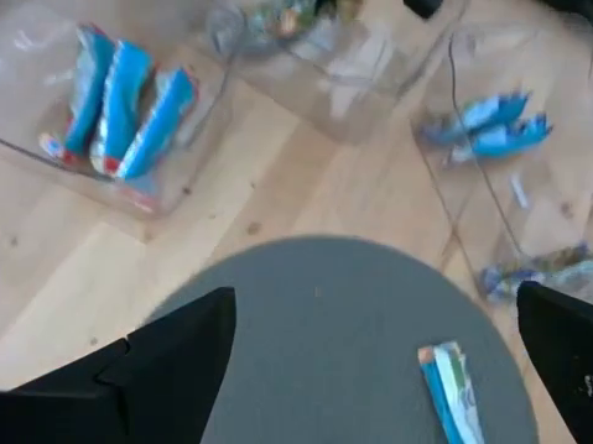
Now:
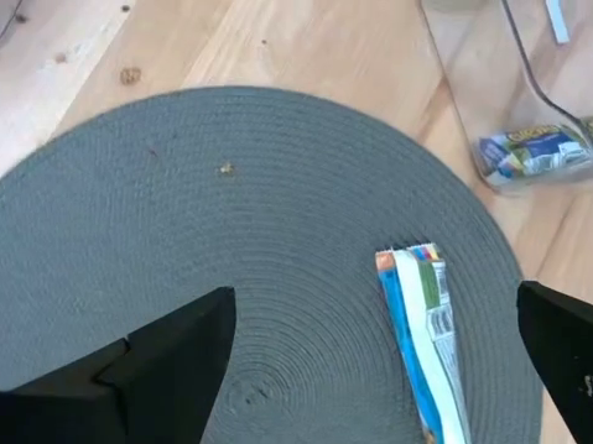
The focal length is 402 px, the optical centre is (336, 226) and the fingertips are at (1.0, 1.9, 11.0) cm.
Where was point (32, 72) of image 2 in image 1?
[193, 226]
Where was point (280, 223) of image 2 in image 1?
[353, 328]
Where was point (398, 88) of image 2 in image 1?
[425, 237]
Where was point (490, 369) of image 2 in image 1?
[504, 437]
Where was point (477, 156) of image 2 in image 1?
[480, 282]
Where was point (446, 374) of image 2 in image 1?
[476, 437]
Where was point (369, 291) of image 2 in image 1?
[415, 381]
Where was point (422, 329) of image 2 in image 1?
[456, 404]
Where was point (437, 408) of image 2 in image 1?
out of view
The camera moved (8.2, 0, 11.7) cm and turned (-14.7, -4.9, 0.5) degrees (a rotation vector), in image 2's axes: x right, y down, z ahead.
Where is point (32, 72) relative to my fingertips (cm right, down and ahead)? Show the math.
In image 1: (193, 226)
Lens distortion: small
With the camera's turn undone = (193, 226) rotated by (14.7, 4.9, -0.5) degrees = (226, 123)
Parallax in x = 226 − 32 = 194 px
Pixels from centre = 226 − 336 = -110 px
Depth = (focal length × move right − pixels from centre × move ahead) ÷ parallax = (402 × 8.2 − (-110) × 11.7) ÷ 194 = (3296.4 − (-1287)) ÷ 194 = 4583.4 ÷ 194 = 23.6 cm
Right of the camera ≈ -18.0 cm
Down from the camera ≈ -9.2 cm
Offset = (right, down, depth) − fingertips = (-18.0, -9.2, 23.6) − (1.0, 1.9, 11.0) = (-19.0, -11.1, 12.6) cm
Would closing now pinch that exact spot? no
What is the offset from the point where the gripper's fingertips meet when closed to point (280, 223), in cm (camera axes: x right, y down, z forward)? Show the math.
In image 1: (353, 328)
Lens distortion: small
With the camera's turn undone = (353, 328) rotated by (14.7, 4.9, -0.5) degrees = (387, 223)
Parallax in x = 387 − 280 = 107 px
Pixels from centre = 387 − 336 = 51 px
Depth = (focal length × move right − pixels from centre × move ahead) ÷ parallax = (402 × 8.2 − 51 × 11.7) ÷ 107 = (3296.4 − 596.7) ÷ 107 = 2699.7 ÷ 107 = 25.2 cm
Right of the camera = (x − centre x) × depth ÷ focal length = (280 − 336) × 25.2 ÷ 402 = -3.5 cm
Down from the camera = (y − centre y) × depth ÷ focal length = (223 − 226) × 25.2 ÷ 402 = -0.2 cm
Offset = (right, down, depth) − fingertips = (-3.5, -0.2, 25.2) − (1.0, 1.9, 11.0) = (-4.5, -2.1, 14.2) cm
Would closing now pinch that exact spot? no
